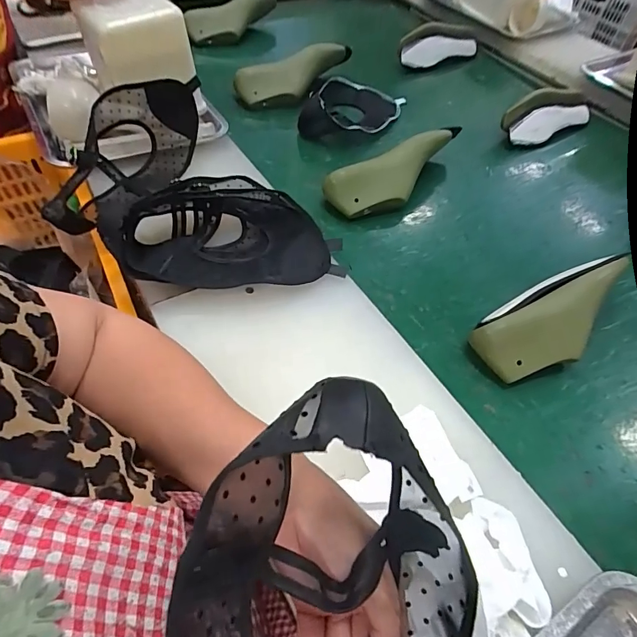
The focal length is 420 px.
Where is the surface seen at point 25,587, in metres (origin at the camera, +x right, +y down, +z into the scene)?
(-0.121, 0.111, 0.174)

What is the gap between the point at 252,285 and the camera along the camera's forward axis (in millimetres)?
530

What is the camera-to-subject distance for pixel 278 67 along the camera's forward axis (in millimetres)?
925

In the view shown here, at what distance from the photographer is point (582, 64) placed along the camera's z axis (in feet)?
3.525

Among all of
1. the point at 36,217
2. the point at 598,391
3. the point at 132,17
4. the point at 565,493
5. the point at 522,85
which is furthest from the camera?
the point at 522,85

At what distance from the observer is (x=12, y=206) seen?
865mm

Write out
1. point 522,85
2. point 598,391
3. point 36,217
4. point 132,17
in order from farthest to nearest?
point 522,85, point 36,217, point 132,17, point 598,391

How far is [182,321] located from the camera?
0.507 meters

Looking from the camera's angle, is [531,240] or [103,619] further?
[531,240]

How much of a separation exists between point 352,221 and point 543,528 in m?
0.506

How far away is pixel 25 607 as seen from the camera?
171mm

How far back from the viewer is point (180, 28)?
656 millimetres

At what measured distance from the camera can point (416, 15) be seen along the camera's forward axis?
1387 millimetres

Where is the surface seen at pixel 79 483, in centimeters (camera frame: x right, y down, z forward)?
(-12.6, 8.7, 22.2)

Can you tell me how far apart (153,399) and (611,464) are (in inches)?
19.91

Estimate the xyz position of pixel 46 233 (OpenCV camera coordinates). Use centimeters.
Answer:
(-59.5, -18.7, 92.6)

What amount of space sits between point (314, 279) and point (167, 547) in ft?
1.202

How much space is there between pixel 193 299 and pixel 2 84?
852 mm

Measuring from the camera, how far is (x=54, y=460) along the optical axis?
21.6 cm

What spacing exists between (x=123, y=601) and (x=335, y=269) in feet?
1.412

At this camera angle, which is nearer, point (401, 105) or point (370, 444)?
point (370, 444)

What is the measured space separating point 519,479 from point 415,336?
219 mm
